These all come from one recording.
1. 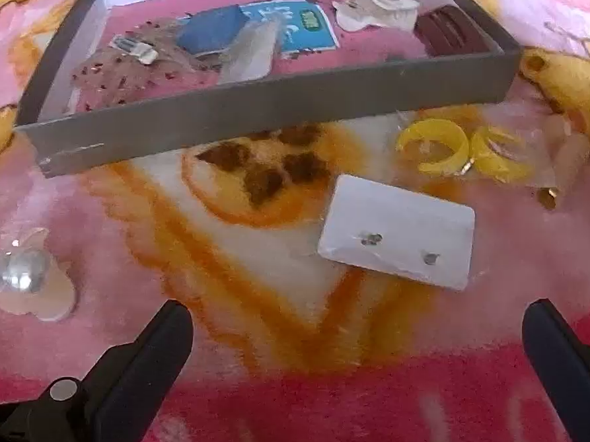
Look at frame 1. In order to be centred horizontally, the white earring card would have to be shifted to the left.
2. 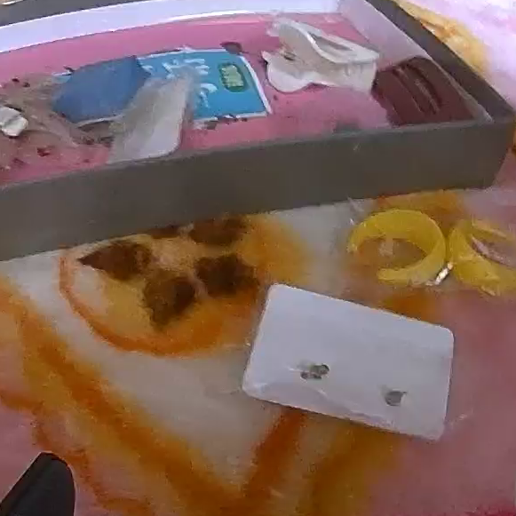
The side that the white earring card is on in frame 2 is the right.
